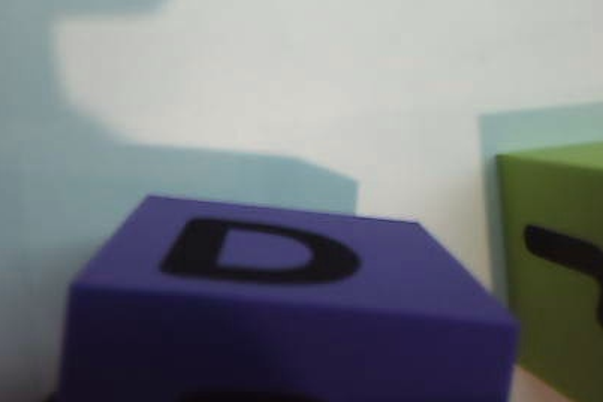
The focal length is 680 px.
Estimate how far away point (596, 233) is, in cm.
12.8
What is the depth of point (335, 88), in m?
0.151
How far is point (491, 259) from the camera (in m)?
0.162
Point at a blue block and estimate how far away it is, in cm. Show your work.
Location: (244, 336)
Endpoints: (66, 336), (515, 336)
Span in the image = 515 − 66 = 449 px
Physical span ≈ 4.9 cm
Distance = focal length × physical span / span in the image = 680 × 4.9 / 449 = 7.4 cm
